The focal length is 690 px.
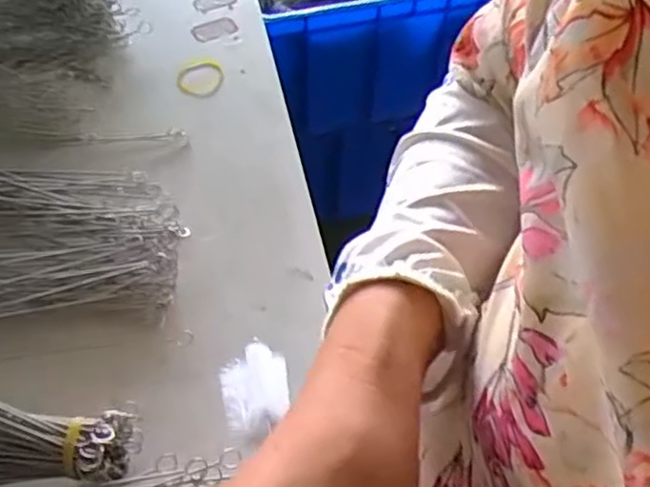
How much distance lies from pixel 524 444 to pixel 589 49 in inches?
4.61

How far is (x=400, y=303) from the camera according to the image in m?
0.241

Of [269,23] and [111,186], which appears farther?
[269,23]

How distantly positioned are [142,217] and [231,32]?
21.7 cm

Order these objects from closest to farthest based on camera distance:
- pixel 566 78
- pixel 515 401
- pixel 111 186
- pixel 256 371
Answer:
pixel 566 78
pixel 515 401
pixel 256 371
pixel 111 186

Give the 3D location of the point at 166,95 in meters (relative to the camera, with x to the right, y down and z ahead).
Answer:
(-0.120, -0.112, 0.521)

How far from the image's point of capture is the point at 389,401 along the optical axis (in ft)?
0.704

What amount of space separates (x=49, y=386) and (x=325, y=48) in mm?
753

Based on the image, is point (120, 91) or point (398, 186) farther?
point (120, 91)

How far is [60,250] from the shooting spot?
0.409 metres

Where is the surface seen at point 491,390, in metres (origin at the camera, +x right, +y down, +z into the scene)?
(0.055, 0.048, 0.226)

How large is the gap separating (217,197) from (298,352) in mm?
129

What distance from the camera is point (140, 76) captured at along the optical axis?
21.07 inches

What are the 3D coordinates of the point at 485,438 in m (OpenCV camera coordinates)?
(0.053, 0.065, 0.227)

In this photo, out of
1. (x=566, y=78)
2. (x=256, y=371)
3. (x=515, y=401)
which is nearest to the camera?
(x=566, y=78)

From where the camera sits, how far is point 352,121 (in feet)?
3.650

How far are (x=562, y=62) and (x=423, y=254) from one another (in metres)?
0.092

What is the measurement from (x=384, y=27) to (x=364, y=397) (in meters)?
0.886

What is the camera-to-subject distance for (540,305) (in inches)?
8.23

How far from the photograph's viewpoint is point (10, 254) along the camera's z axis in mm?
406

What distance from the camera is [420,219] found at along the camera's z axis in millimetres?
280

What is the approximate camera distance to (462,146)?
1.042ft

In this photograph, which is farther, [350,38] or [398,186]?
[350,38]
